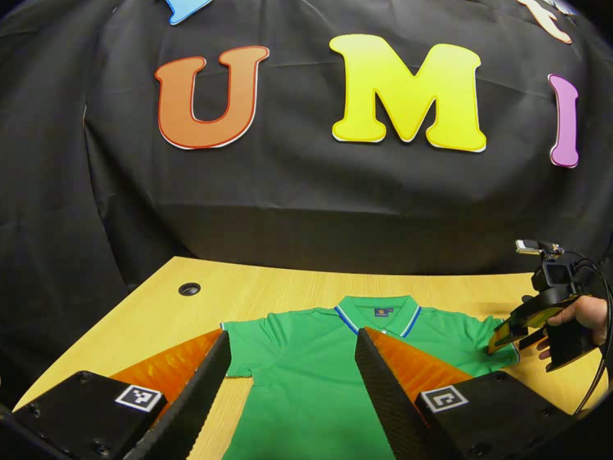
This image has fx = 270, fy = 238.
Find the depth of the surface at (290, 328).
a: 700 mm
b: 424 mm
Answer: b
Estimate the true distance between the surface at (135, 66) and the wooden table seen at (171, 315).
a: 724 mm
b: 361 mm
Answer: a
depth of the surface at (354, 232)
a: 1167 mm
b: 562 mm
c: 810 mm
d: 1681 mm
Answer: b
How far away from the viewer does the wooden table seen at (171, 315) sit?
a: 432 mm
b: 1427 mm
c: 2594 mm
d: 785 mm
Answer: a
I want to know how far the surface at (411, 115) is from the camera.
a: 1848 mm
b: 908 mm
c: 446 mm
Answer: c
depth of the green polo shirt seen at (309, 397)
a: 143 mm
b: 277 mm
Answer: b
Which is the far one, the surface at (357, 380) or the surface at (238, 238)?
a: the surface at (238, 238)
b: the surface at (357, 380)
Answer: a
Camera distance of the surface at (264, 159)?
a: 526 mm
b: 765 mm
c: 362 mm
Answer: a
